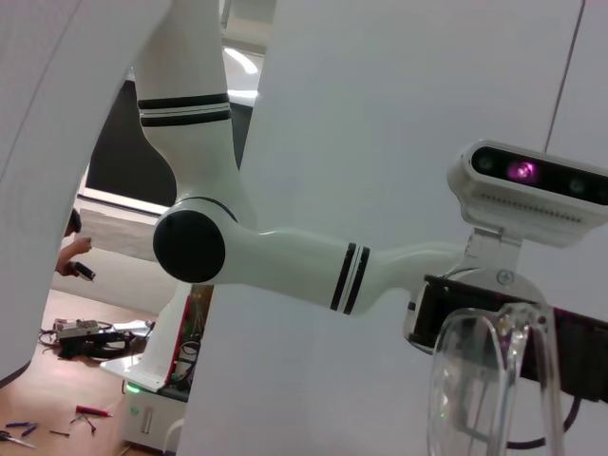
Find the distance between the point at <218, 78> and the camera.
441 millimetres
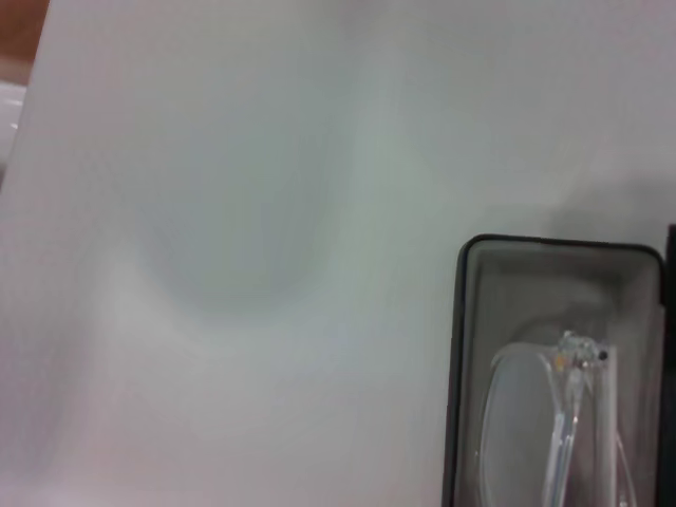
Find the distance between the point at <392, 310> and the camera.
223 millimetres
